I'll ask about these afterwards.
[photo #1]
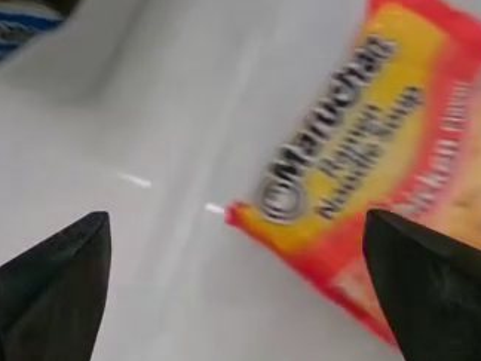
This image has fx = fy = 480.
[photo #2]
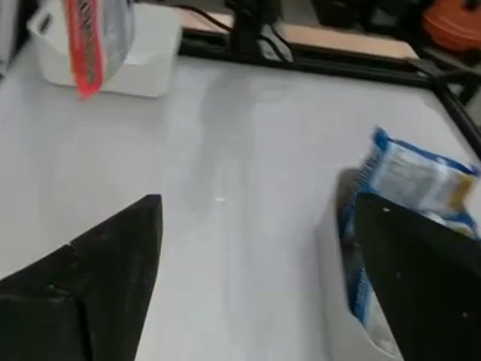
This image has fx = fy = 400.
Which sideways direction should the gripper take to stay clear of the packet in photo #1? left
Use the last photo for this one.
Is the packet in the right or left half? left
